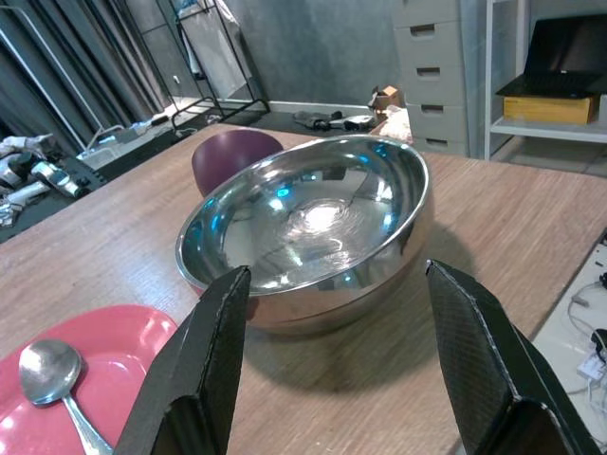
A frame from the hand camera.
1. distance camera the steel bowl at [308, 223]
27.7 cm.
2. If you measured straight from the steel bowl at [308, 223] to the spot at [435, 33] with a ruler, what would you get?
123.1 cm.
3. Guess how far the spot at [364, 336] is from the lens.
22.8 cm.
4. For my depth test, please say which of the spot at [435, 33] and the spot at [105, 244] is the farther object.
The spot at [435, 33].
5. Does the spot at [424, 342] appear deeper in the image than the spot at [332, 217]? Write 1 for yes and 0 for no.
0
